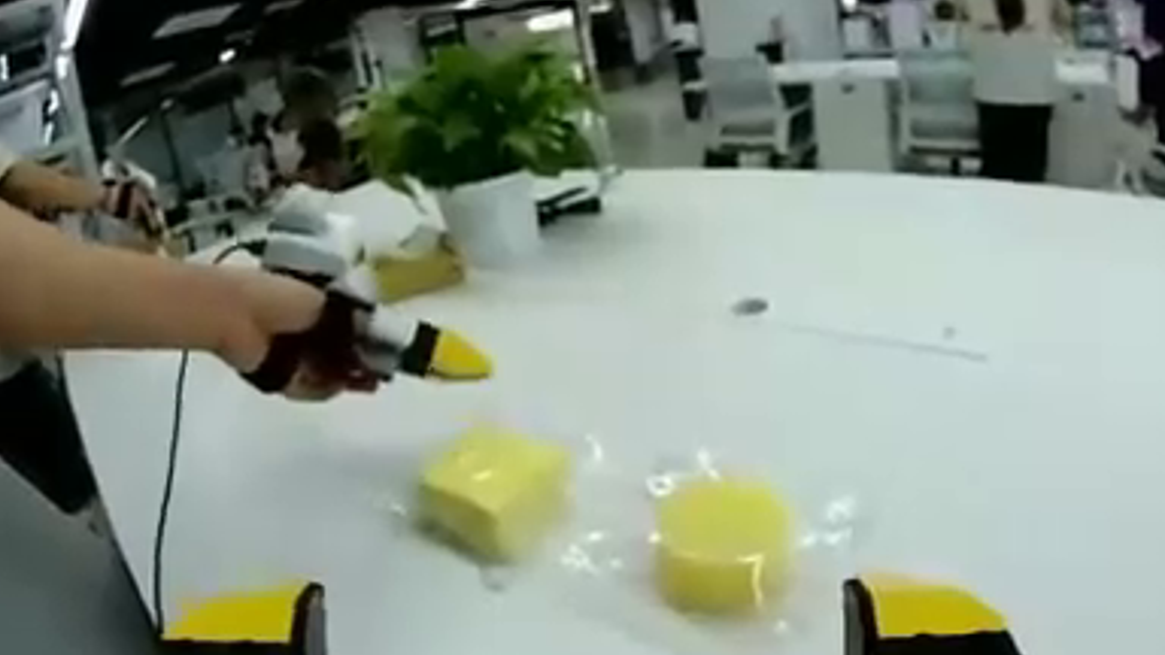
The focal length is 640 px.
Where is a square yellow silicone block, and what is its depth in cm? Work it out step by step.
Pixel: (496, 486)
Edge pixels: (424, 471), (559, 516)
Apparent size = √((559 − 424)² + (516 − 471)²) = 142 px
Actual size ≈ 9.5 cm
Distance = focal length × actual size ÷ apparent size = 640 × 9.5 ÷ 142 = 42.8 cm
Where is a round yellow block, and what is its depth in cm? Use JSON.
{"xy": [717, 535], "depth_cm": 31.9}
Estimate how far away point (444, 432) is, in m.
0.536
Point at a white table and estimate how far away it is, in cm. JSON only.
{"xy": [1063, 474], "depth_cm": 32.4}
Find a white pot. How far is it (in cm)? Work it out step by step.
Pixel: (486, 195)
Edge pixels: (453, 232), (539, 212)
Apparent size = √((539 − 453)² + (232 − 212)²) = 88 px
Actual size ≈ 13.0 cm
Distance = focal length × actual size ÷ apparent size = 640 × 13.0 ÷ 88 = 94.5 cm
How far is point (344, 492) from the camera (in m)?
0.474
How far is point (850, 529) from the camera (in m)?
0.344
